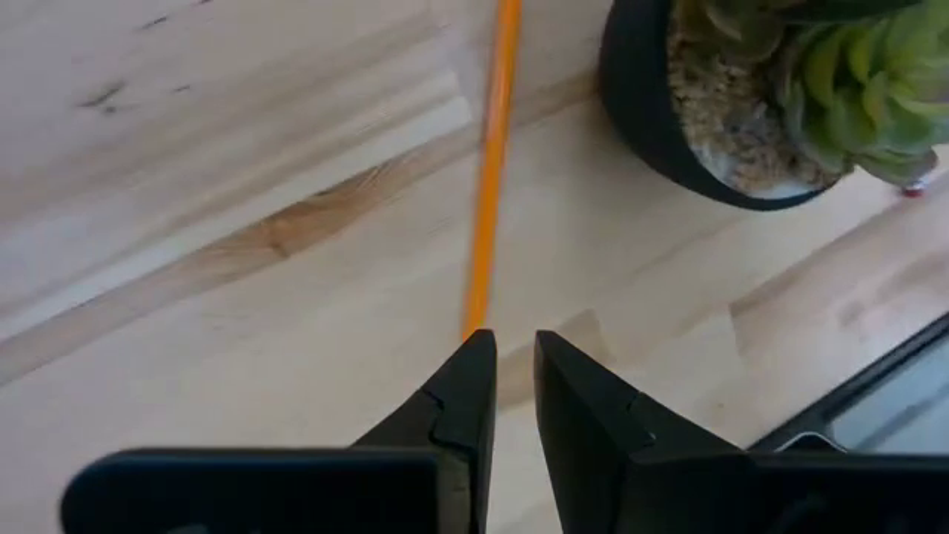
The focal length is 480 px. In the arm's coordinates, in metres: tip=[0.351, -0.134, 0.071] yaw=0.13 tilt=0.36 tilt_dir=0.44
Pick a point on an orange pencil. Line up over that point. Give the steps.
Orange pencil: at (482, 254)
Going straight down, the gripper lands at: (430, 271)
Gap right in the image: about 0.022 m
Gap up in the image: about 0.005 m
Image right, in the arm's axes = (cos(yaw), sin(yaw)) = (cos(0.13), sin(0.13)) = (0.992, 0.130)
Image up, in the arm's axes = (-sin(yaw), cos(yaw)) = (-0.130, 0.992)
Move = gap right * image right + gap up * image up = 0.022 * (0.992, 0.130) + 0.005 * (-0.130, 0.992) = (0.021, 0.008) m
Goal = tip + move = (0.351, -0.134) + (0.021, 0.008) = (0.372, -0.126) m
Length of the move = sqrt(0.021^2 + 0.008^2) = 0.022 m
Lined up before moving (within 0.02 m)? 0.022 >= 0.02, so no
